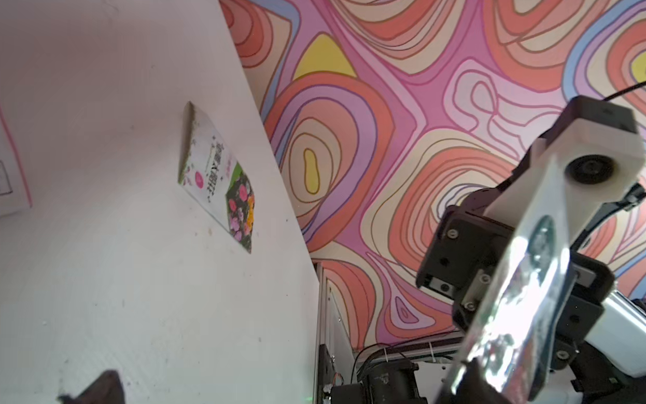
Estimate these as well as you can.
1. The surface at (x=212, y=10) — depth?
48.5 cm.
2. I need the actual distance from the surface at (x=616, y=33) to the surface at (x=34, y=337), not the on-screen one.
81.9 cm.
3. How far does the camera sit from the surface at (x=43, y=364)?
14.8 cm.
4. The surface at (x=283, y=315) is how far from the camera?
47.8 cm.
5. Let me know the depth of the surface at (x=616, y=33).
61.1 cm.
